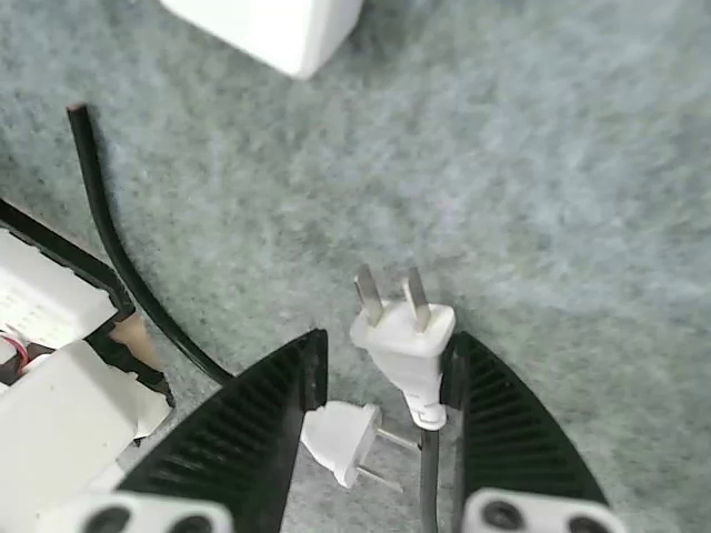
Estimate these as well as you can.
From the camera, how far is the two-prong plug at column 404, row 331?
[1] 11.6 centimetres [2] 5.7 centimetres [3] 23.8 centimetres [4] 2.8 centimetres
1
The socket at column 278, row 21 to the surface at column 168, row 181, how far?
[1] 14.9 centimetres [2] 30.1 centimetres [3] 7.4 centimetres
3
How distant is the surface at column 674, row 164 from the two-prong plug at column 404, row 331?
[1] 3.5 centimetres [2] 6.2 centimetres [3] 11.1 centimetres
2
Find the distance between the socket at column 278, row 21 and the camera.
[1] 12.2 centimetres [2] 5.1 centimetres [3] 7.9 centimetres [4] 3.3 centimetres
3
